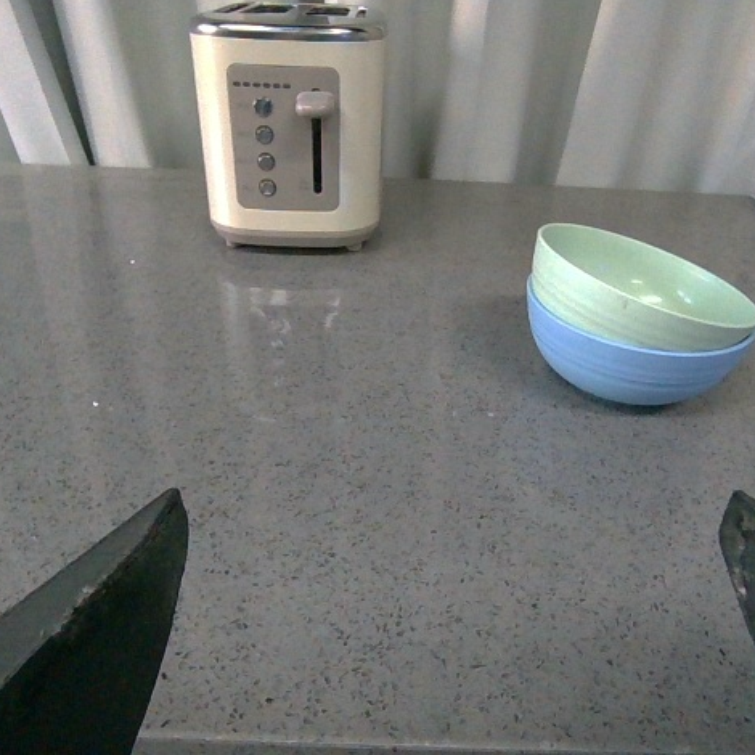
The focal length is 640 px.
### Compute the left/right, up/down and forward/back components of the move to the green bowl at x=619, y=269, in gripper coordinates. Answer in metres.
The gripper should go 0.150 m to the right, 0.085 m down and 0.340 m forward.

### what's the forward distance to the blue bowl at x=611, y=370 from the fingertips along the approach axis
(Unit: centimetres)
Around 22.9 cm to go.

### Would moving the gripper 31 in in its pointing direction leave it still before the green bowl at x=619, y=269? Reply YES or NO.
NO

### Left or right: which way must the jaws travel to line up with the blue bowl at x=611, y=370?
Right, as far as I can tell.

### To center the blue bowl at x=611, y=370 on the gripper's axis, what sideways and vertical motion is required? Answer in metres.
To line the gripper up with the blue bowl at x=611, y=370 in its own frame, it should move 0.114 m to the right and 0.102 m down.

